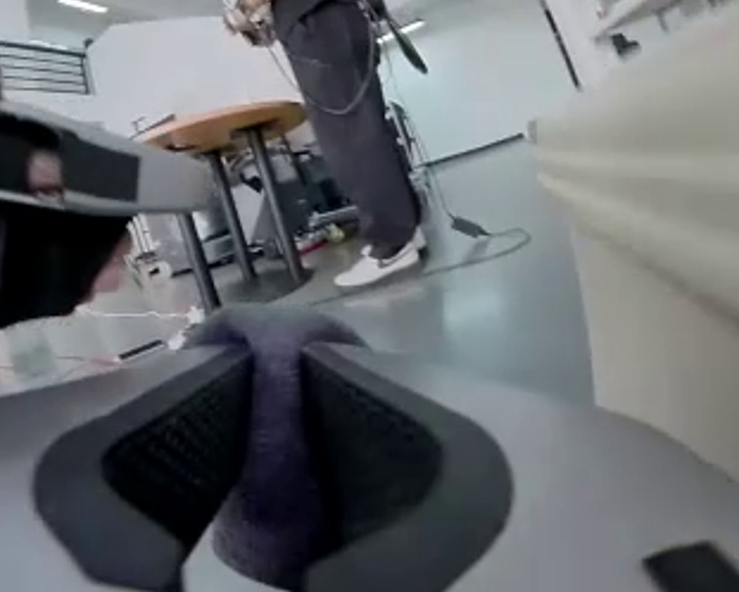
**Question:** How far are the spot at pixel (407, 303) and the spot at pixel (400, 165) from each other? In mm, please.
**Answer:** Roughly 472 mm.

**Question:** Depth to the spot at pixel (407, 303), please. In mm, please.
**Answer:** Roughly 1096 mm.

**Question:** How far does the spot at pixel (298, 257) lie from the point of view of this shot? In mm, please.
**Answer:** Roughly 1557 mm.

